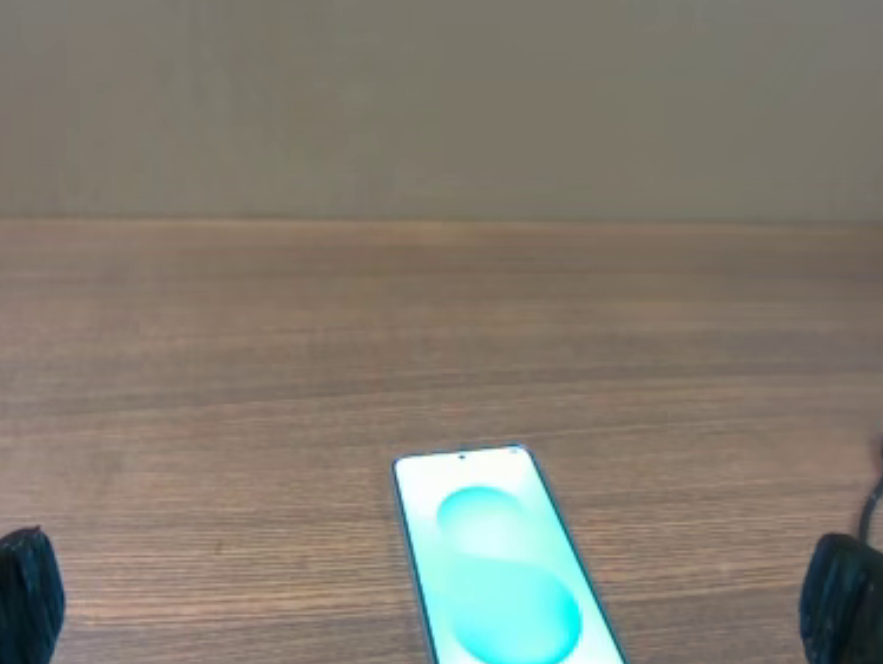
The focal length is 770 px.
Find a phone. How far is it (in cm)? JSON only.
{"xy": [527, 655], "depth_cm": 27.7}
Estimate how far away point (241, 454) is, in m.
0.37
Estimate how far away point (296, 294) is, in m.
0.51
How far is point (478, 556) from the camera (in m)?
0.32
